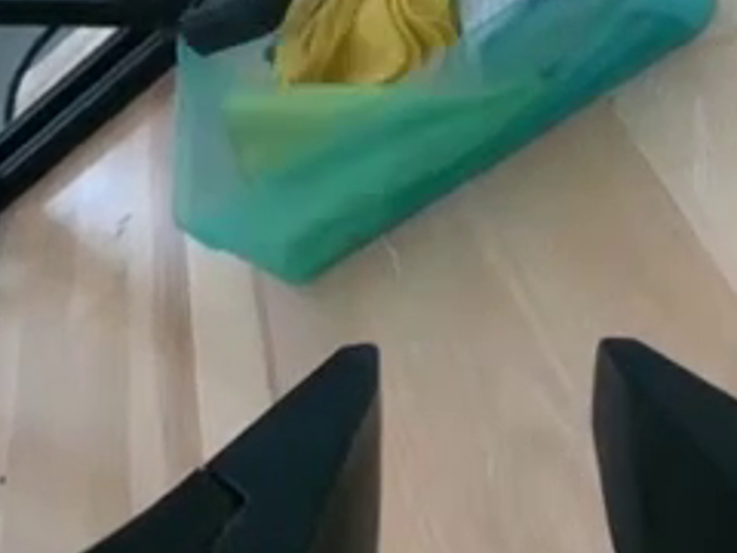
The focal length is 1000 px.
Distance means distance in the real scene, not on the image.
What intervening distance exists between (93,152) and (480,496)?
0.462 meters

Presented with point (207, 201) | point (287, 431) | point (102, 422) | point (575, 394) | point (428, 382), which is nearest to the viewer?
point (287, 431)

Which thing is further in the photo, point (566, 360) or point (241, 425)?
point (241, 425)

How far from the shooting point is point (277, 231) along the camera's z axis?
0.439 m

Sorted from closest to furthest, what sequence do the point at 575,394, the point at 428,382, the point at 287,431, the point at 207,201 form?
the point at 287,431 → the point at 575,394 → the point at 428,382 → the point at 207,201

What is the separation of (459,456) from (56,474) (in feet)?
0.831

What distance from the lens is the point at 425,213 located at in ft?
1.472

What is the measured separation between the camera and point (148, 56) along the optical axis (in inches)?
27.20

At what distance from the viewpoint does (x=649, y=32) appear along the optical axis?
39.0 centimetres

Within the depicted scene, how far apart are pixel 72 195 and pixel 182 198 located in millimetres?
273

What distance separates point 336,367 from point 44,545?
449 mm

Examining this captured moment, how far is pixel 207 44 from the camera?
438 mm

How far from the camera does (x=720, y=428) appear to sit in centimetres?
8.2

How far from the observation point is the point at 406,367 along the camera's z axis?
15.96 inches

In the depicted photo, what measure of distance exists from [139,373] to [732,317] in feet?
1.033

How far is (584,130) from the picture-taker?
411 millimetres

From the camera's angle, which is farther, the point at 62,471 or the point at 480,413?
the point at 62,471

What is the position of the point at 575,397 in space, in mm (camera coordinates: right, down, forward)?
(72, 42, 348)

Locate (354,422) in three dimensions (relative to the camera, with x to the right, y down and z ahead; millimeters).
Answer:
(-1, 12, 84)

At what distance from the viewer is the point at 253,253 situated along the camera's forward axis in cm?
44.9

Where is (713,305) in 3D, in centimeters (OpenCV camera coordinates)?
(11.5, 1.0, 33.1)

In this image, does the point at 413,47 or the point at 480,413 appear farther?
the point at 413,47

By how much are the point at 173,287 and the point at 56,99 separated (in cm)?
26.4
